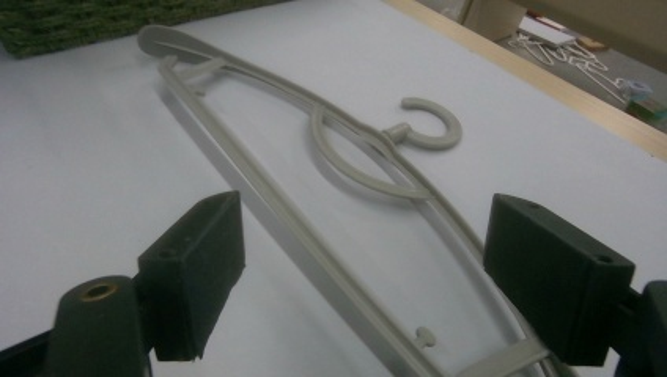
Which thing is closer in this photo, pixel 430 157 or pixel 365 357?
pixel 365 357

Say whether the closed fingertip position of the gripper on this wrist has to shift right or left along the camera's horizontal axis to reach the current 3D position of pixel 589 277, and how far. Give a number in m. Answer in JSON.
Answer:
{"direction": "right", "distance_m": 0.041}

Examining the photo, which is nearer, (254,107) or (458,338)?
(458,338)

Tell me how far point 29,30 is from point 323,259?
0.312 metres

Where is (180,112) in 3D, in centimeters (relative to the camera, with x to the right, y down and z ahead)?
(-11.9, -6.1, 26.7)

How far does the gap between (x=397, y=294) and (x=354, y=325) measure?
0.098 feet

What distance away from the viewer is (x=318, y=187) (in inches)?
9.14

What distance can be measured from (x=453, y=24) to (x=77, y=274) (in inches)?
19.99

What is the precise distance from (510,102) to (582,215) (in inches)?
5.29

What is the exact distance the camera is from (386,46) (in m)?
0.373

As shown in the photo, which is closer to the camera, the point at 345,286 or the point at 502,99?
the point at 345,286

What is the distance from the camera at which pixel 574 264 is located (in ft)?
0.227

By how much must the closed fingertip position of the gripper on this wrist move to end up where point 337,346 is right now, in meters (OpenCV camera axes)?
(-0.006, 0.069, 0.056)

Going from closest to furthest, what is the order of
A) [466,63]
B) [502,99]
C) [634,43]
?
[502,99] → [466,63] → [634,43]

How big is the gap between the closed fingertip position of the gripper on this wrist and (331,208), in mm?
110

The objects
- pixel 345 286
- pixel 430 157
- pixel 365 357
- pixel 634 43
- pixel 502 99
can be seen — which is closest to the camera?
pixel 365 357

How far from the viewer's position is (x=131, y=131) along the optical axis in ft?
0.814

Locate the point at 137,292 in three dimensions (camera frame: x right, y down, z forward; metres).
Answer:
(-0.037, 0.020, 0.065)

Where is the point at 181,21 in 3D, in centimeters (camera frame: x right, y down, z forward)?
(-15.7, -17.6, 35.3)

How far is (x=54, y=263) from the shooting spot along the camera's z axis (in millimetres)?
181

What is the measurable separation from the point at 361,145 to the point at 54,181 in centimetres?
20.6

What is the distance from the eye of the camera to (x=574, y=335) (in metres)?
0.069

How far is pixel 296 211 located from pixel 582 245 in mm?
165

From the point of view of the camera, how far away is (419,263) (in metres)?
0.202

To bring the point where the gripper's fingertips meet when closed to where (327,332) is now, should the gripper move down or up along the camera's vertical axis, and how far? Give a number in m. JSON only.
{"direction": "down", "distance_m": 0.064}

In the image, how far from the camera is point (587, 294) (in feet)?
0.219

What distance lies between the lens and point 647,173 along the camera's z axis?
10.94 inches
